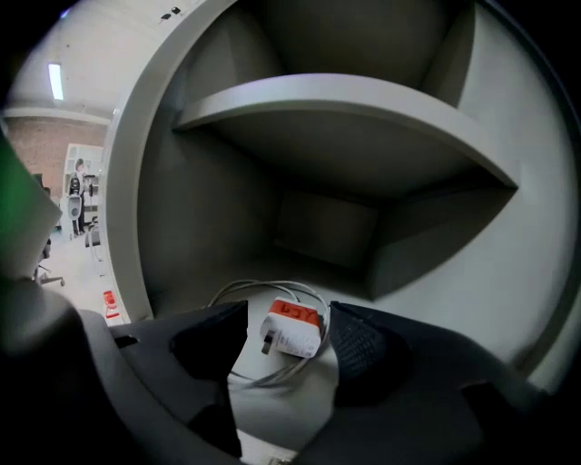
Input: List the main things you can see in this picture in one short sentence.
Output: I can see a pale shelf unit, a white and orange block with a grey cable, two dark gripper fingers, and part of a room with a brick wall on the left.
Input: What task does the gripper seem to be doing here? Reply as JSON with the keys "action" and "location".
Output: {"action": "picking up or putting down an object", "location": "a shelf compartment"}
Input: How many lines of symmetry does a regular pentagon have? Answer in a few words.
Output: Five lines of symmetry.
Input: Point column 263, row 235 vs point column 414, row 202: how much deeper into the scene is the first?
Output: Roughly 19 centimetres
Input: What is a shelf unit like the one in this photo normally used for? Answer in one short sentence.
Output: It is normally used for storing or displaying things.
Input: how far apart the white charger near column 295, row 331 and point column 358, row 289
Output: Roughly 23 centimetres
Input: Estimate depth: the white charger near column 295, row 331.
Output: Roughly 10 centimetres
